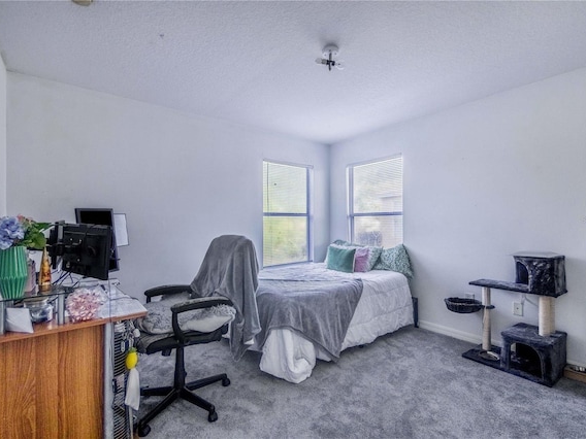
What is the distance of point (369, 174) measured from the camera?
14.1 feet

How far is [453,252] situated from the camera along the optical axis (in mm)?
3375

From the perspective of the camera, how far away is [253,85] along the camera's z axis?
2.77 meters

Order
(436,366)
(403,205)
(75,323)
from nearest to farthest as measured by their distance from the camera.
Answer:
(75,323) → (436,366) → (403,205)

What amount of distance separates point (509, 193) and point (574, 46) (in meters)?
1.23

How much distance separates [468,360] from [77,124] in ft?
13.7

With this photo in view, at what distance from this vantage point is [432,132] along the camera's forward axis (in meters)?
3.54

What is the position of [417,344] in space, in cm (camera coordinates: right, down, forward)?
(126, 127, 311)

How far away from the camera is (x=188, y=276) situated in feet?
11.3

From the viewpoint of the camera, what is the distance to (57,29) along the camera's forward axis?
6.47 ft

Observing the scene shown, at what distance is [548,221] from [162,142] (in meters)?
3.80

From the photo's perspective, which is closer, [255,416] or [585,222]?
[255,416]

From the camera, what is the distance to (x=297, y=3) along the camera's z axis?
5.80 feet

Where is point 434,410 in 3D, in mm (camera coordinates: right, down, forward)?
(936, 1263, 2031)

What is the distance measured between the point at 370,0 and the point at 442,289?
2937mm

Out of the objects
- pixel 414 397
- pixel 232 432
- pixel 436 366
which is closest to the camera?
pixel 232 432

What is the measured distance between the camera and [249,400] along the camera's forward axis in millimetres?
2128

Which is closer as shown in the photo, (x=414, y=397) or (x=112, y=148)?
(x=414, y=397)

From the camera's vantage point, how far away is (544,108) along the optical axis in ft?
9.02

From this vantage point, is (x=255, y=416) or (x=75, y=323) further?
(x=255, y=416)

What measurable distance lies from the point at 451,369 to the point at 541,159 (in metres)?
2.02

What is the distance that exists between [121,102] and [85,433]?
2.80 meters

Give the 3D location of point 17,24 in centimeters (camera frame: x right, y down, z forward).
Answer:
(-176, -125, 192)
